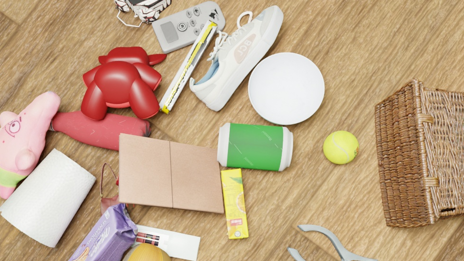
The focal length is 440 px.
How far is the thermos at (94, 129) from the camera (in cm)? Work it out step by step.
Edges: (51, 120), (148, 136)
Physical size across the view: about 20.4 cm
Size in pixels = sqrt((148 - 51)^2 + (136 - 120)^2) = 98 px
Depth = focal length * physical size / size in pixels = 440 * 20.4 / 98 = 91.6 cm
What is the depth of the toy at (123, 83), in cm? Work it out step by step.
Edges: (82, 79), (161, 79)
Physical size across the view: about 16.0 cm
Size in pixels = 161 - 82 = 79 px
Depth = focal length * physical size / size in pixels = 440 * 16.0 / 79 = 89.1 cm
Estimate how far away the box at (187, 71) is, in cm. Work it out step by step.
Edges: (214, 21), (162, 111)
Physical size across the view: about 21.4 cm
Size in pixels = sqrt((214 - 162)^2 + (111 - 21)^2) = 104 px
Depth = focal length * physical size / size in pixels = 440 * 21.4 / 104 = 90.5 cm
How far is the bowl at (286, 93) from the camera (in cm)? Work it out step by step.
Edges: (247, 88), (324, 88)
Physical size across the view: about 15.5 cm
Size in pixels = 324 - 247 = 77 px
Depth = focal length * physical size / size in pixels = 440 * 15.5 / 77 = 88.6 cm
